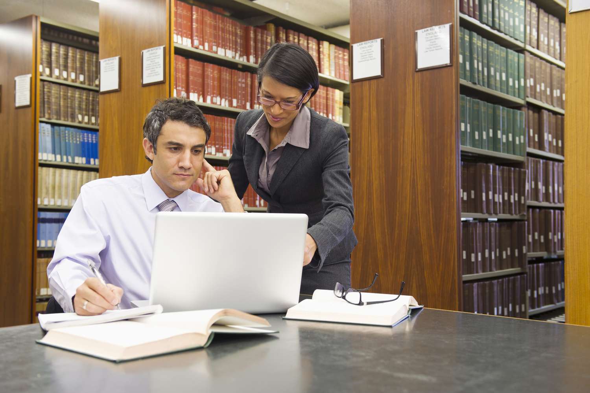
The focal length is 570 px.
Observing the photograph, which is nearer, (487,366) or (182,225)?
(487,366)

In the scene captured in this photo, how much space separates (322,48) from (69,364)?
13.1 ft

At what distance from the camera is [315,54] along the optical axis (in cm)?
445

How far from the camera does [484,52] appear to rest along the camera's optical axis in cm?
338

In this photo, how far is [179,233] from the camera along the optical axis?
3.54 ft

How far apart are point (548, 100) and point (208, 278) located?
389 centimetres

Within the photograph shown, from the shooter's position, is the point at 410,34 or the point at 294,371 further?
the point at 410,34

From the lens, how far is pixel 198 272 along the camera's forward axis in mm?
1119

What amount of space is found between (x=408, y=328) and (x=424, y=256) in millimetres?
1801

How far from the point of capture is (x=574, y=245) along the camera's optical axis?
2.13m

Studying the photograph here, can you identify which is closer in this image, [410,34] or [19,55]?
[410,34]

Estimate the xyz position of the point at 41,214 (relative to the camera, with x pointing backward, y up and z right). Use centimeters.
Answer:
(-434, -14, -193)

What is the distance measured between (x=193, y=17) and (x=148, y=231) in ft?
7.29

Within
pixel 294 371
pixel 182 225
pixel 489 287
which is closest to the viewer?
pixel 294 371

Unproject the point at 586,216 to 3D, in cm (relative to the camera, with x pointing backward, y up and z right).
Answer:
(-210, -7, 107)

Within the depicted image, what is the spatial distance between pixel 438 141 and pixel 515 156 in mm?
1158

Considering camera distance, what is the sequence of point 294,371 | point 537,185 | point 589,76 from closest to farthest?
point 294,371, point 589,76, point 537,185

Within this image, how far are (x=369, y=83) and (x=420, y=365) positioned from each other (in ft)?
7.98

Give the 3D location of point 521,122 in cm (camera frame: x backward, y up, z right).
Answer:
(-380, 49, 151)

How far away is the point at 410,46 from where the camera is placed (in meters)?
2.92

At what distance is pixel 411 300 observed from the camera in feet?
4.35

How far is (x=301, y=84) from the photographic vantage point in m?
1.74

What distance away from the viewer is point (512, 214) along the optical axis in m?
3.74
